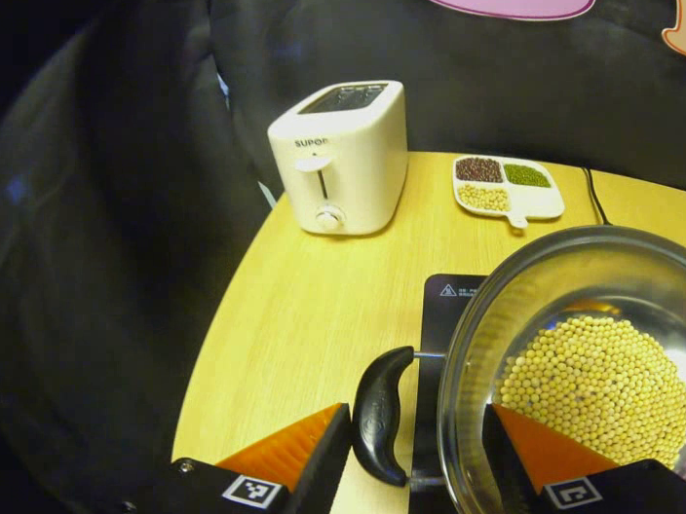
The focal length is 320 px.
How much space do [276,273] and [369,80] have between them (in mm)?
384

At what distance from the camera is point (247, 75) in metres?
0.50

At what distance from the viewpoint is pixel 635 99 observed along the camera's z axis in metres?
0.26

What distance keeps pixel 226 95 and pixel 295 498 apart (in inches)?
27.93

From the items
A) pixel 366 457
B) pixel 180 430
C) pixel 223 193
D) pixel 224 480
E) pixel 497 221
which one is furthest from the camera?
pixel 223 193

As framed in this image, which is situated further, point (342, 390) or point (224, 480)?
point (342, 390)

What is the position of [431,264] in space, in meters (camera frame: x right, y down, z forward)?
(0.093, 0.008, 0.320)

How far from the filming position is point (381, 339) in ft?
0.88

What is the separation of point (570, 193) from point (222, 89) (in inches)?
27.15

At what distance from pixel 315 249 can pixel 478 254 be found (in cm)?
18.7

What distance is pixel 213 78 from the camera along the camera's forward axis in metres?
0.51

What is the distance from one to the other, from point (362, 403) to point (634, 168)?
61.9 cm

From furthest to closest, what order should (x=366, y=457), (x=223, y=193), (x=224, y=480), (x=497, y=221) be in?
(x=223, y=193), (x=497, y=221), (x=366, y=457), (x=224, y=480)

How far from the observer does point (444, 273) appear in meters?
0.31

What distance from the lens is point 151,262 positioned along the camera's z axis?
0.47 m

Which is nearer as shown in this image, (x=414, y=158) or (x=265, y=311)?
(x=265, y=311)

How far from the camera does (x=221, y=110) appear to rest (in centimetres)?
55.3

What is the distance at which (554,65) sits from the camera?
0.976ft

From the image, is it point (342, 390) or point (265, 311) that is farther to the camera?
point (265, 311)

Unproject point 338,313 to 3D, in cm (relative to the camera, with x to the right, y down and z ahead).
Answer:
(-0.5, 6.2, 29.5)

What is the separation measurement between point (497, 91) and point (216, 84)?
21.02 inches

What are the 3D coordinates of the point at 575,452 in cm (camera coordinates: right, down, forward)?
(7.6, 7.8, 6.4)

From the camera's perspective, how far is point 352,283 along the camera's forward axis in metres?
0.32
